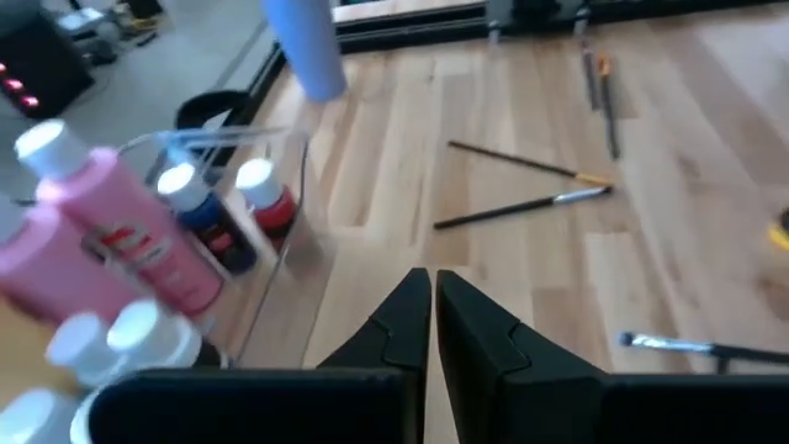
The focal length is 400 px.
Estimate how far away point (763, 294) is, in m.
0.257
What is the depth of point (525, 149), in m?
0.386
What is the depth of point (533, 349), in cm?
6.4
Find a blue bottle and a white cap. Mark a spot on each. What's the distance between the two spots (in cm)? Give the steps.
Blue bottle: pixel (204, 216), depth ≈ 29.4 cm
White cap: pixel (51, 149), depth ≈ 21.7 cm
Offset in the image plane ≈ 5.9 cm
Depth offset = 29.4 − 21.7 = 7.7 cm
Distance = √(offset in the image plane² + depth offset²) = √(5.9² + 7.7²) = 9.7 cm
